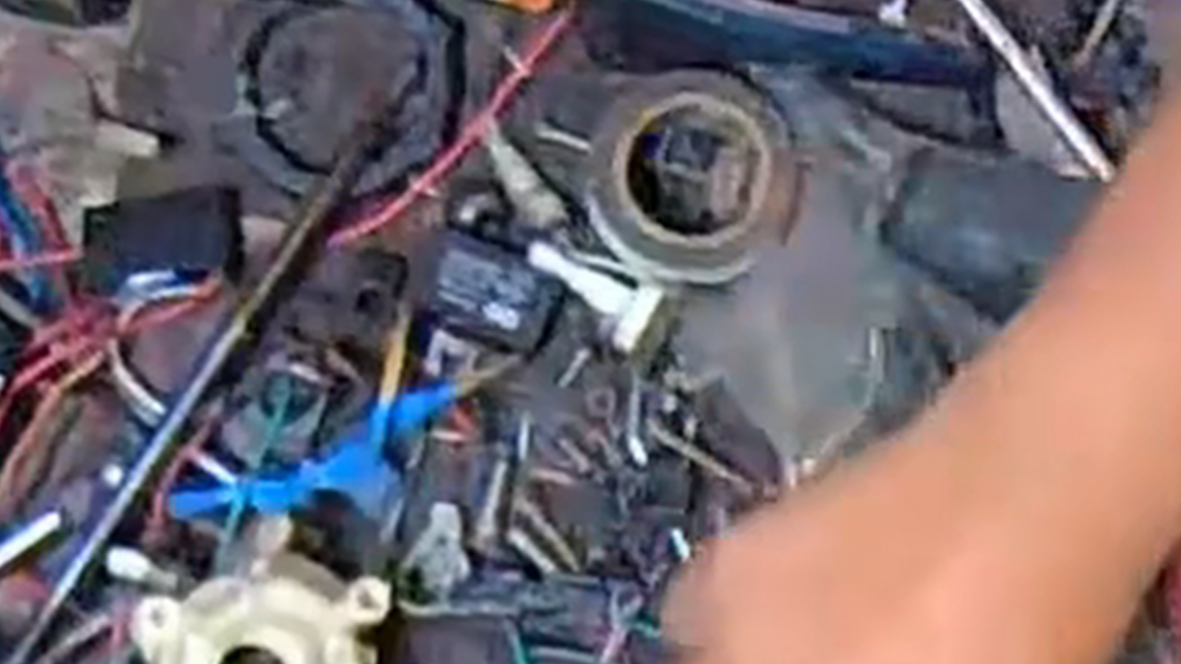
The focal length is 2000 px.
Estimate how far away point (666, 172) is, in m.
0.50
